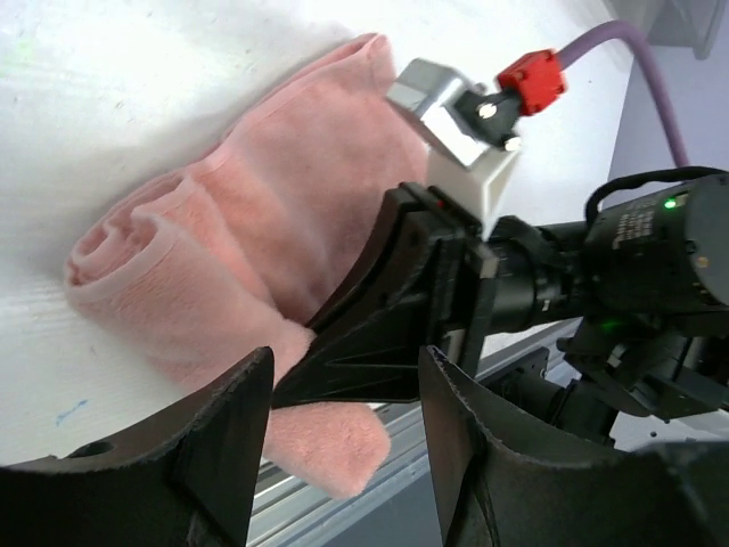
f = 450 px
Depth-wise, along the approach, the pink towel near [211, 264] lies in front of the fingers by 4 cm.
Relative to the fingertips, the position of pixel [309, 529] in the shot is lower.
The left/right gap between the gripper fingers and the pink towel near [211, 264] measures 6 cm left.
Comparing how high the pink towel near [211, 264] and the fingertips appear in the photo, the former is higher.
